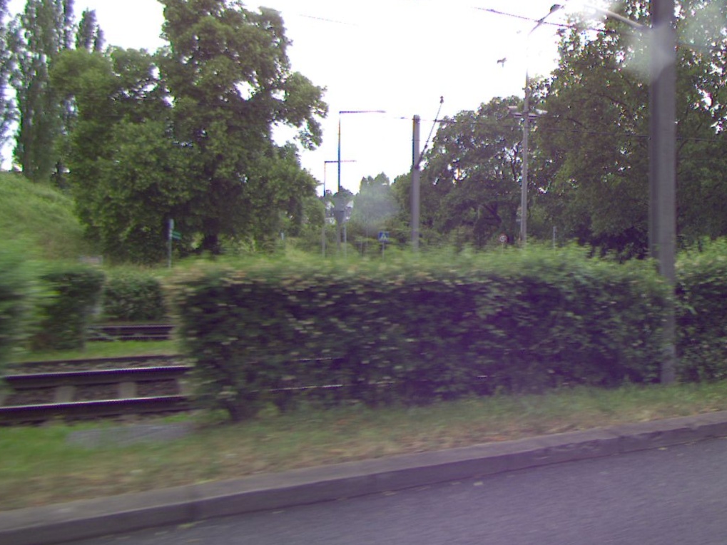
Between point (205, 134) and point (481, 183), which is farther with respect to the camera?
point (481, 183)

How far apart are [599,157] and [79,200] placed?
26.4m

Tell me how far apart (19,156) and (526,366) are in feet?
180

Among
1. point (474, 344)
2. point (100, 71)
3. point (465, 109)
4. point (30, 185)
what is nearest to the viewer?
point (474, 344)

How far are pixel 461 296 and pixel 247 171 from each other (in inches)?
1163

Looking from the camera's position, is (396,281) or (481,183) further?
(481,183)

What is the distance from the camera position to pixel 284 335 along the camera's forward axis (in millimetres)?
6500

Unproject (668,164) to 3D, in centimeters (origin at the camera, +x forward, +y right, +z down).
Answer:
(747, 343, -117)

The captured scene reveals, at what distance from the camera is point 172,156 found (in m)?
33.9

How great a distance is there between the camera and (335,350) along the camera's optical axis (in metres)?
6.40

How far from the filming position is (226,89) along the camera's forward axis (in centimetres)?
3671

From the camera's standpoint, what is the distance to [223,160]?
34.6 metres

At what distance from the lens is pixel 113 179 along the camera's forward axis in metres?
33.4

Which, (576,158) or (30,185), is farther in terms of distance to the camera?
(30,185)

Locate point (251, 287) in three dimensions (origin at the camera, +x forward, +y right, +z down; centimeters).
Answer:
(603, -90, 11)

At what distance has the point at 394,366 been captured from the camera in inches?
257

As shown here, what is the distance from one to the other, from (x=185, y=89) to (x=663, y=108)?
3211cm

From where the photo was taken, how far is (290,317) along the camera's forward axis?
6138mm

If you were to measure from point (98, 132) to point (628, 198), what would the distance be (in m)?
26.4

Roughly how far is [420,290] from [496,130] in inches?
2079

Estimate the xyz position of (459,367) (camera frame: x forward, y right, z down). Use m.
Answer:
(6.74, 0.94, 0.87)

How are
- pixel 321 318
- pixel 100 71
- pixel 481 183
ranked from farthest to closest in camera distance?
pixel 481 183, pixel 100 71, pixel 321 318

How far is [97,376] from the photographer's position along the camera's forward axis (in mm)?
9080
